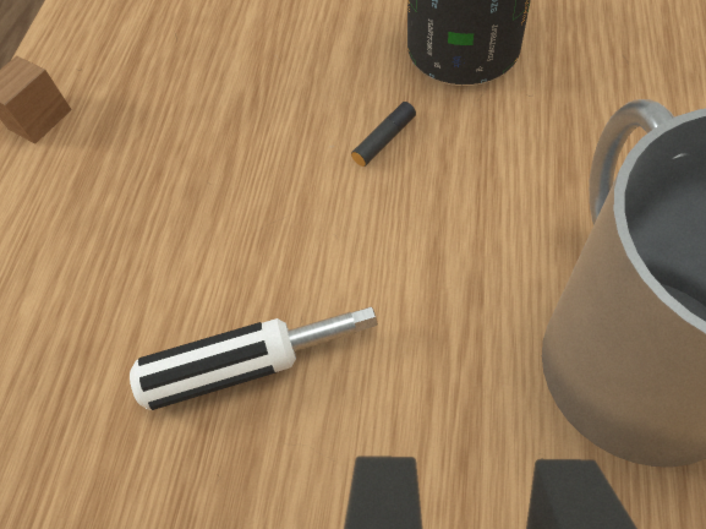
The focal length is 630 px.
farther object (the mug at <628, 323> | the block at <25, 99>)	The block.
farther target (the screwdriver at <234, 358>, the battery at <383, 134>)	The battery.
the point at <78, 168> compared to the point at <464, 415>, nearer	The point at <464, 415>.
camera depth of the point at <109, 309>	308 millimeters.
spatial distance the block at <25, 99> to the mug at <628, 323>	323 millimeters.
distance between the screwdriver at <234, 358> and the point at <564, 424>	141 millimeters.
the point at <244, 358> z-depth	266 millimeters.
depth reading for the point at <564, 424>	265 millimeters.
